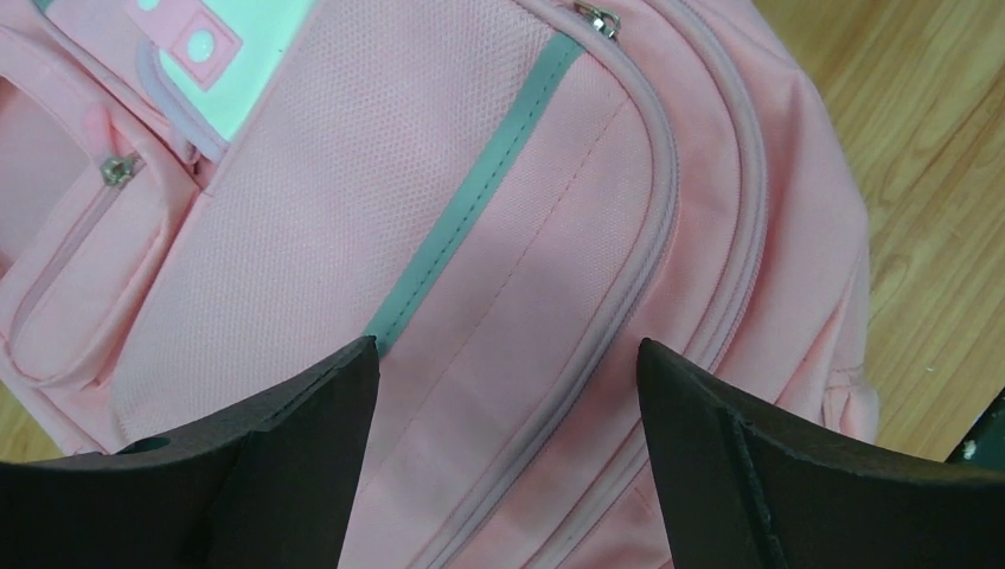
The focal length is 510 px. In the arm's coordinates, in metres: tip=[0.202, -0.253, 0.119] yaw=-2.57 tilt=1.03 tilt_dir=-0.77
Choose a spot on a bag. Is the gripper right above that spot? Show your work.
Bag: pixel (514, 184)
Going straight down, the gripper lands at: (506, 349)
Error right in the image ≈ 0.004 m
Error up in the image ≈ 0.047 m
Image right, in the arm's axes = (cos(yaw), sin(yaw)) = (cos(-2.57), sin(-2.57)) = (-0.841, -0.541)
Image up, in the arm's axes = (-sin(yaw), cos(yaw)) = (0.541, -0.841)
Move = error right × image right + error up × image up = 0.004 × (-0.841, -0.541) + 0.047 × (0.541, -0.841) = (0.022, -0.042) m
New position = tip + move = (0.202, -0.253) + (0.022, -0.042) = (0.224, -0.295) m
Distance to move = √(0.022² + (-0.042)²) = 0.047 m
Lined up (within 0.02 m)? 0.047 ≥ 0.02, so no
